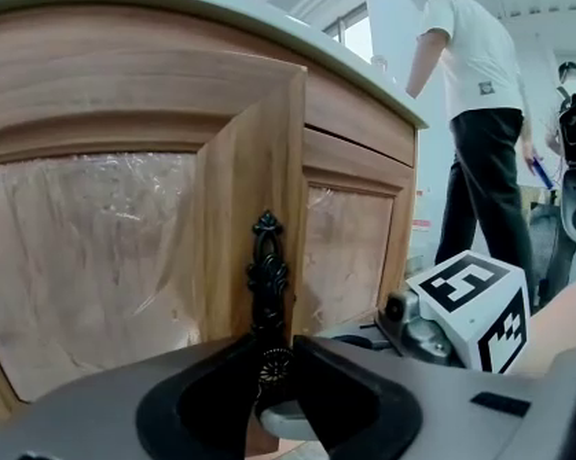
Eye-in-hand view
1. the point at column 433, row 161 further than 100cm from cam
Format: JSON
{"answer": true}
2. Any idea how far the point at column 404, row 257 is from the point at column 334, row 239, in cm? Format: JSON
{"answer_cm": 18.5}
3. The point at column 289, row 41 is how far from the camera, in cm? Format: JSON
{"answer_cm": 14.7}
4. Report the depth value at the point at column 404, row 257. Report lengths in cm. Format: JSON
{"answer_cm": 33.4}
